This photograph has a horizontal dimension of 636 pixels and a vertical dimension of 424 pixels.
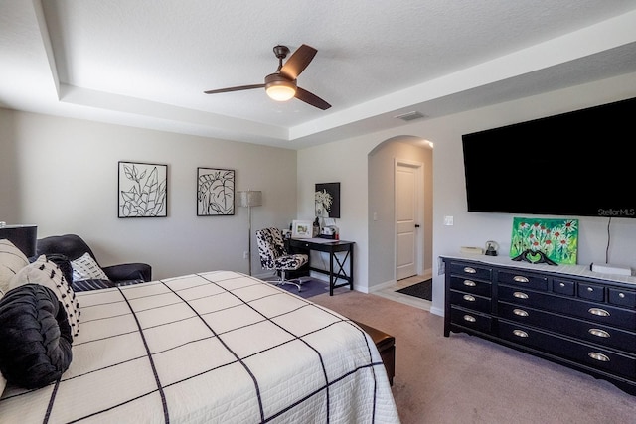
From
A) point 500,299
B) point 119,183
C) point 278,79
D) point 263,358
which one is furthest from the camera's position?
point 119,183

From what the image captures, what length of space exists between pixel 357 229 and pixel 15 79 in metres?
4.09

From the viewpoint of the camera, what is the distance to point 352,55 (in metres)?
2.43

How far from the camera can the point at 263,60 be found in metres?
2.52

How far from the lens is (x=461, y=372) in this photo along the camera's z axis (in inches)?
92.2

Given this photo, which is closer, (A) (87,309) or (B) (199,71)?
(A) (87,309)

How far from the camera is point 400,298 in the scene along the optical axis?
4.18m

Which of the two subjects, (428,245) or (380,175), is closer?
(380,175)

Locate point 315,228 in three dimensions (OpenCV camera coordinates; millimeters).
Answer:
(-43, 296, 5090)

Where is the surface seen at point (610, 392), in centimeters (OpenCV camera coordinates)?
(209, 129, 208)

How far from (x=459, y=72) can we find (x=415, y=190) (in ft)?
9.27

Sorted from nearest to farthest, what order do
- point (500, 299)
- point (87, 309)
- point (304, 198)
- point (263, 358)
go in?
point (263, 358) → point (87, 309) → point (500, 299) → point (304, 198)

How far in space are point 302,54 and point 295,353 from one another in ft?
6.01

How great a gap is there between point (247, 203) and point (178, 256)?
1291mm

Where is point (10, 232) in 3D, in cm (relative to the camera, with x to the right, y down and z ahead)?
(-223, 15, 211)

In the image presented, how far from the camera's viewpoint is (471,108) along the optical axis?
3203 mm

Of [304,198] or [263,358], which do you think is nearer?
[263,358]

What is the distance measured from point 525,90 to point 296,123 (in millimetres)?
2866

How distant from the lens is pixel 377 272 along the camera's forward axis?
15.1 feet

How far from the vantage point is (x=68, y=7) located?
1.84 m

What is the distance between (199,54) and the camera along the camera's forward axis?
2.41m

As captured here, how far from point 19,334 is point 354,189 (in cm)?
405

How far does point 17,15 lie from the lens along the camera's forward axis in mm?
1684
